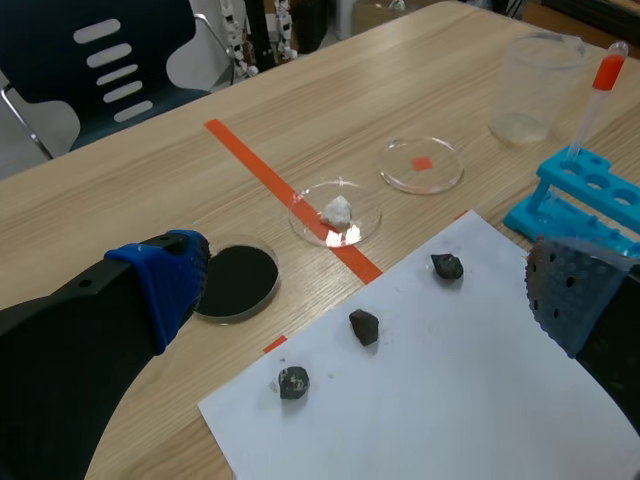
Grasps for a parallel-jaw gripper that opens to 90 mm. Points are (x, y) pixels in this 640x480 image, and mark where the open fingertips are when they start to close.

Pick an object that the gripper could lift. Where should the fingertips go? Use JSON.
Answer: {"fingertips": [[444, 252], [447, 292]]}

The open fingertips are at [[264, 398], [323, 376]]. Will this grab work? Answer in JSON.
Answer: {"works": true}

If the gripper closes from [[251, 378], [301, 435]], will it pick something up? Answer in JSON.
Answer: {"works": false, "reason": "slips"}

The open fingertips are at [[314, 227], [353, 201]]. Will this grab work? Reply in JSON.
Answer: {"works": true}

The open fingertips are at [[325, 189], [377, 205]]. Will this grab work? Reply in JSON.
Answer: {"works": false, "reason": "misses"}

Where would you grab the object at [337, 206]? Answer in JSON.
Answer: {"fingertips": [[310, 217], [362, 215]]}

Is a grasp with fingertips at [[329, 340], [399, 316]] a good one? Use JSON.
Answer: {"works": true}

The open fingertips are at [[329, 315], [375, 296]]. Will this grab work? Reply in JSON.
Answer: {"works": false, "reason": "misses"}

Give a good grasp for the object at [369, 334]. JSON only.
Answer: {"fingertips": [[340, 338], [388, 319]]}

